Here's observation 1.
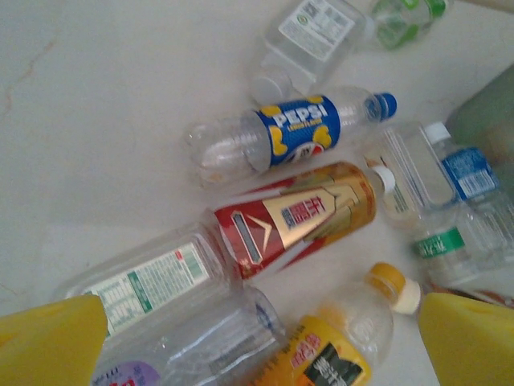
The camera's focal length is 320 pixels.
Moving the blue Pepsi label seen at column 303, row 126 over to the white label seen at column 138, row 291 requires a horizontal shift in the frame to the left.
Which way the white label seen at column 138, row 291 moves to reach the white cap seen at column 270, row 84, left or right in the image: right.
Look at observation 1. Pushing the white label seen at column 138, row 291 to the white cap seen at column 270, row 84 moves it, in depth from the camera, farther
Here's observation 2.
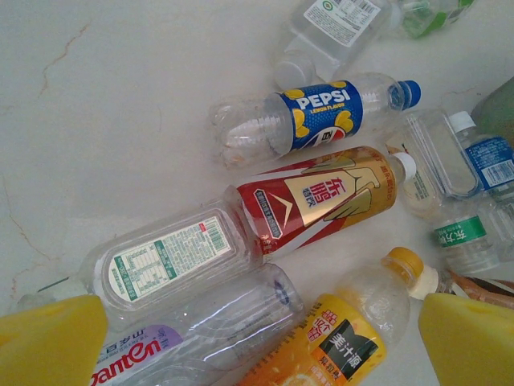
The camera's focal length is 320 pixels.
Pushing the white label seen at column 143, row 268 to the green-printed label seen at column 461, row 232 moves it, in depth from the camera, farther
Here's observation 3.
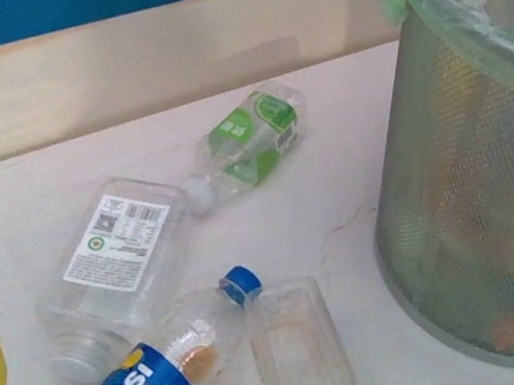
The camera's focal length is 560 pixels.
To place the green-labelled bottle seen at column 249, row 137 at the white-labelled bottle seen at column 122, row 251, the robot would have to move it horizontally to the left in the image.
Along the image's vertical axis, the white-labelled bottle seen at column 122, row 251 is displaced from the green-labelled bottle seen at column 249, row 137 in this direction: down.
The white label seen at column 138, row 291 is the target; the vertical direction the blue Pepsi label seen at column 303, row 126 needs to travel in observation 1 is down.
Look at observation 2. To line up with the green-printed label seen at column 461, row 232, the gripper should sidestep right.
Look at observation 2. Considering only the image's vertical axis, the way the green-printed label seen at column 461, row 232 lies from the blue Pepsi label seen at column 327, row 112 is down.
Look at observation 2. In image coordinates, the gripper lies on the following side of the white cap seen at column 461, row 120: left.
